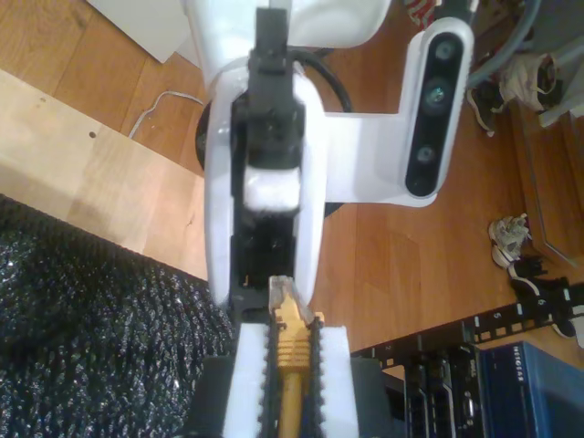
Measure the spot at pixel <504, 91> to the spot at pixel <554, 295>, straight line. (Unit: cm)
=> Approximately 425 centimetres.
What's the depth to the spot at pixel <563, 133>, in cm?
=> Approximately 423 centimetres.
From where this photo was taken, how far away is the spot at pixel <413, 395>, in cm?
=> Approximately 57 centimetres.
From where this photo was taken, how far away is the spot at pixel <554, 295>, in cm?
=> Approximately 51 centimetres.
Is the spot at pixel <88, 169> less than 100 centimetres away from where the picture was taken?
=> Yes.
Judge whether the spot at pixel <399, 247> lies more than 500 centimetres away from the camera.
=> No.
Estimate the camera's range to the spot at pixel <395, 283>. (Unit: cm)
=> Approximately 250 centimetres.
